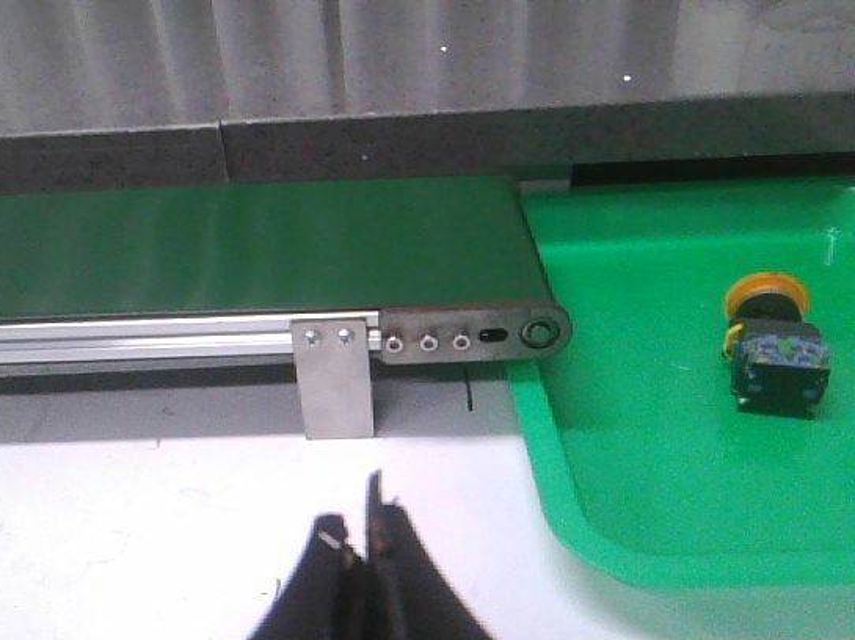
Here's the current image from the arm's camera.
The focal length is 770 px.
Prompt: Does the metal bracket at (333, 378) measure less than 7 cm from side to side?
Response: Yes

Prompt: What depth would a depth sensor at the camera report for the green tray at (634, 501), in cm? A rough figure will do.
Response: 33

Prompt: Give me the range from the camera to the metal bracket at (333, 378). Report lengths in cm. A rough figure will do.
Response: 35

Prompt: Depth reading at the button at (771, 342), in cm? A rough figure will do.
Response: 36

